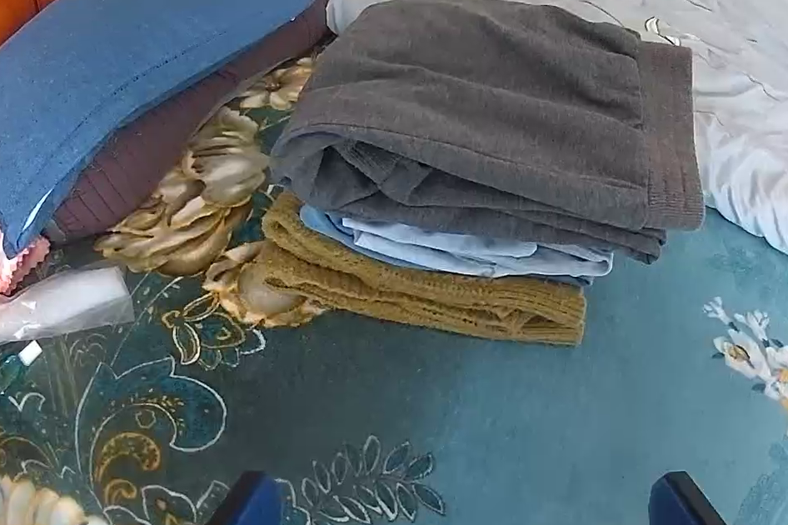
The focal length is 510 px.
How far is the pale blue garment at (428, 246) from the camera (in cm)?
36.7
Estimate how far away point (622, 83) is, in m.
0.298
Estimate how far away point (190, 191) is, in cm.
41.6
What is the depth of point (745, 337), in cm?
46.1
